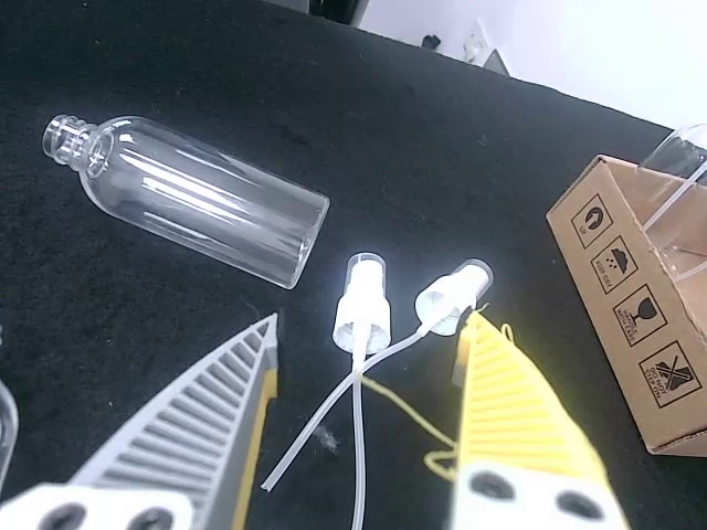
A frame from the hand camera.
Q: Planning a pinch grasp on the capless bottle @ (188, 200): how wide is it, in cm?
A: 4.5 centimeters
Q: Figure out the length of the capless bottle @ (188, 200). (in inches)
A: 4.8 inches
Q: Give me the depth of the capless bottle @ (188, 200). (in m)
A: 0.206 meters
